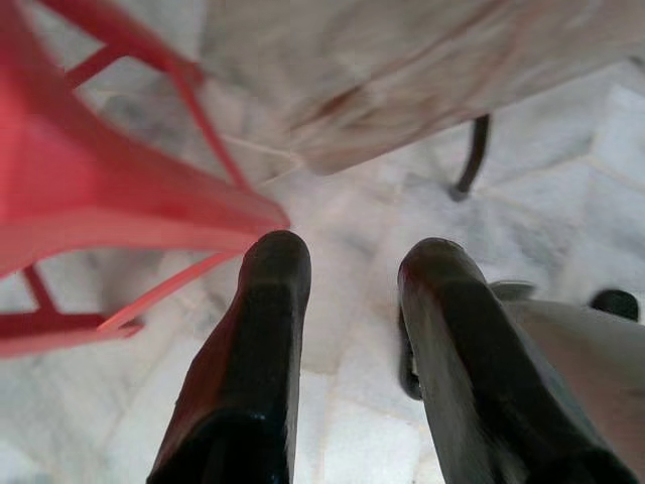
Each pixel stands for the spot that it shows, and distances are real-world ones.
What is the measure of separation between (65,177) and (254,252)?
0.193 metres

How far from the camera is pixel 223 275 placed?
65.7cm

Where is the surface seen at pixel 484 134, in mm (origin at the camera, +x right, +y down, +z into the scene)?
(193, -128, 487)

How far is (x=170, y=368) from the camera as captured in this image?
26.16 inches

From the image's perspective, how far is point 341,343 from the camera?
2.086 feet

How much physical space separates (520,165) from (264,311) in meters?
0.645

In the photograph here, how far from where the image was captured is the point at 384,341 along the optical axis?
630mm

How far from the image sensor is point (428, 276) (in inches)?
3.29

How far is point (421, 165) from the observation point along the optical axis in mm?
632

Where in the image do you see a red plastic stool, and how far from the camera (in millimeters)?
(91,191), 248 millimeters

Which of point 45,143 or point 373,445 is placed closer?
point 45,143

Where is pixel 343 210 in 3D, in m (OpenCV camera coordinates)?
(0.030, -0.048, 0.642)

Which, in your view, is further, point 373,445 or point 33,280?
point 373,445

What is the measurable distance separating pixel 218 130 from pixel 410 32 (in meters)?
0.536

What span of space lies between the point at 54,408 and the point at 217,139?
0.528 m

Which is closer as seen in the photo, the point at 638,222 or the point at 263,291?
the point at 263,291

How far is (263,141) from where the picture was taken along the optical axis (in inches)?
25.78

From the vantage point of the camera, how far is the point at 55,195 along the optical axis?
0.743 ft
